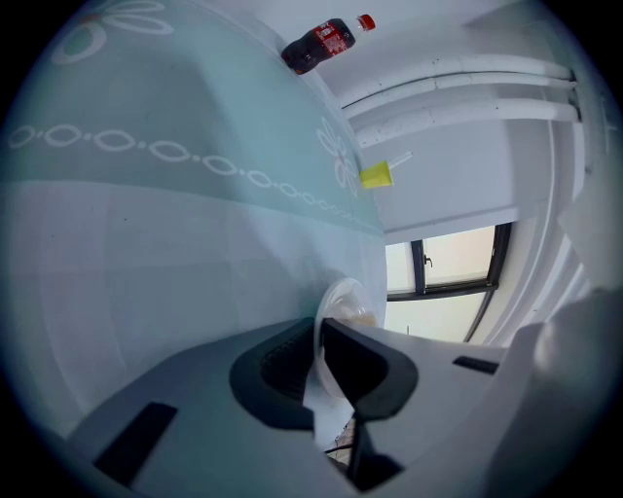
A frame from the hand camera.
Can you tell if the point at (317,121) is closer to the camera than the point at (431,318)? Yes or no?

yes

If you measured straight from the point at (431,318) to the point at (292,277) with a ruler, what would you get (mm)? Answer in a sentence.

The estimated distance from the point at (292,277) to the point at (431,318) is 2307 mm.

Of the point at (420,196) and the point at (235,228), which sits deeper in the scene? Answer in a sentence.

Checking the point at (420,196) against the point at (235,228), the farther from the camera turns out to be the point at (420,196).

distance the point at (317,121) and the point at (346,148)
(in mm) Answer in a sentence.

The point at (317,121) and the point at (346,148) are 127 mm apart.

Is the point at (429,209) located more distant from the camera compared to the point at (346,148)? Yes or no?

yes

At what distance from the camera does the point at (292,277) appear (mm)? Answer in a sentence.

The point at (292,277) has a depth from the camera of 101 mm.

